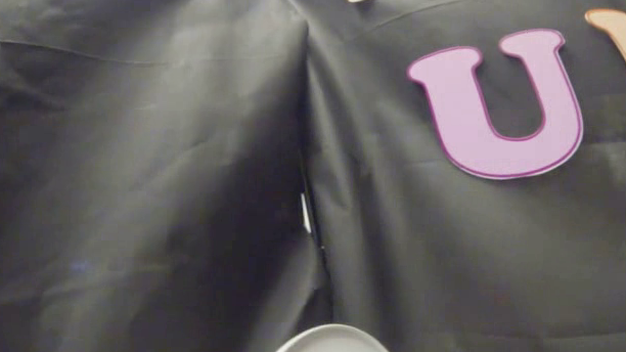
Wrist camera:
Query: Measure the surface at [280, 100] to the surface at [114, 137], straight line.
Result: Approx. 31.9 cm
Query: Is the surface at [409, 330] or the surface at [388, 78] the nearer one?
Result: The surface at [409, 330]
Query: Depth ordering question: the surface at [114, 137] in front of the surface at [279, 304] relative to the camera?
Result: Yes
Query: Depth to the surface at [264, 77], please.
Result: Approx. 61.7 cm
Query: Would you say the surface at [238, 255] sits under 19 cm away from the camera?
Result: No
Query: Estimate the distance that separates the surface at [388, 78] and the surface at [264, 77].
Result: Approx. 24.7 cm
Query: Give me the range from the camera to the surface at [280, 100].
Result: Approx. 62.1 cm
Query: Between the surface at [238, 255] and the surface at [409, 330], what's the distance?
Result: Approx. 35.0 cm
